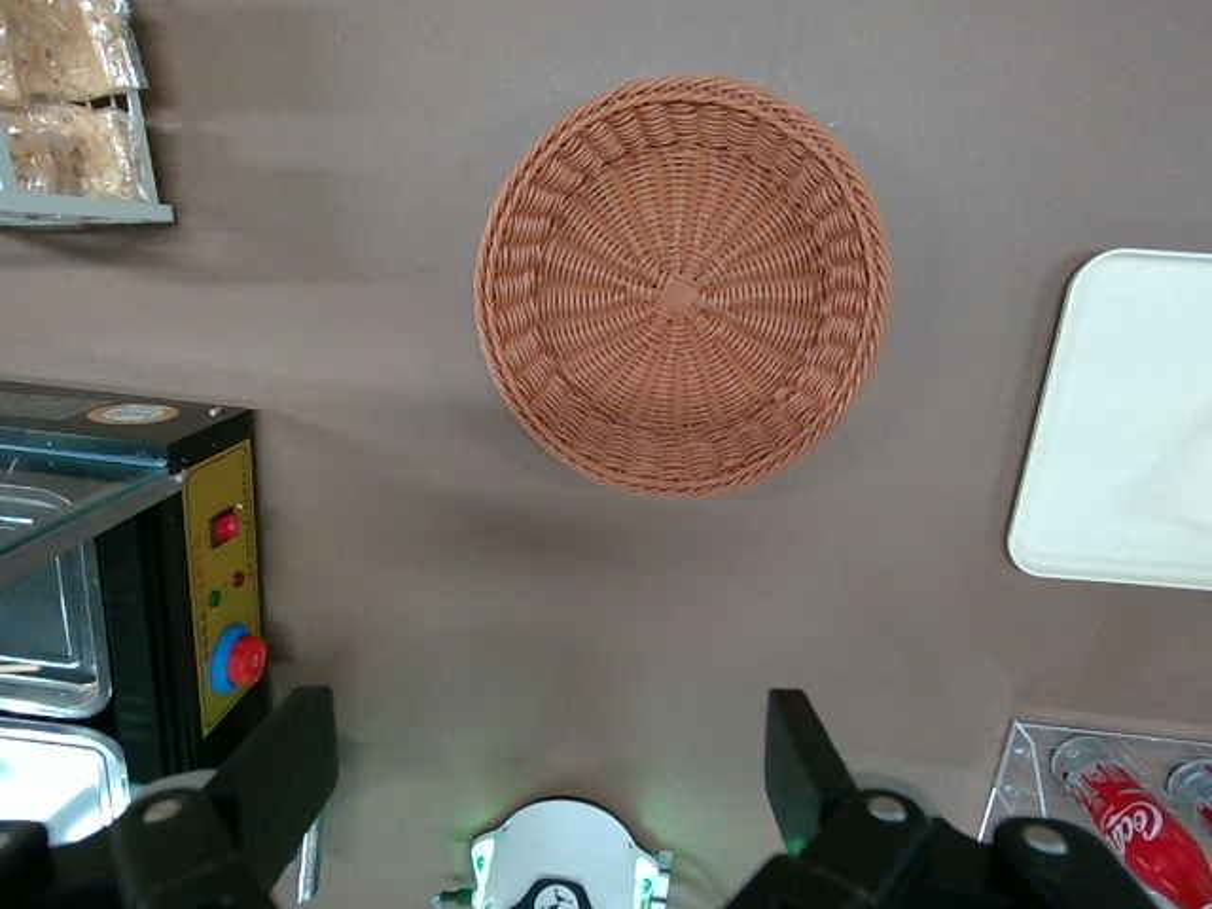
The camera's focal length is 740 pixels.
Side to side, the width of the rough woven wicker basket is about 28.8 centimetres.
